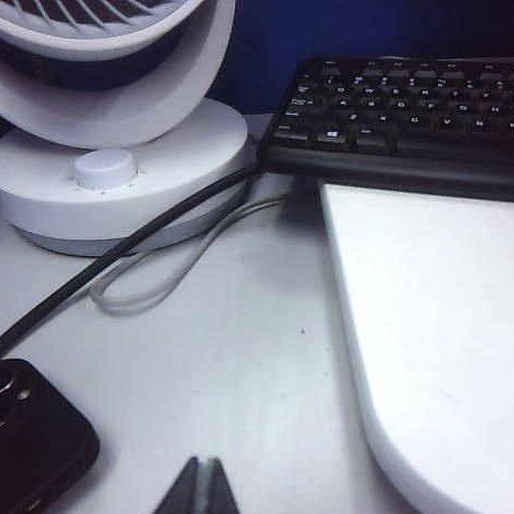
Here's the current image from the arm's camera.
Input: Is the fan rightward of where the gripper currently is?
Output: No
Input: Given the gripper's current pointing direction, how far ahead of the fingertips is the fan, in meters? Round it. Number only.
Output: 0.27
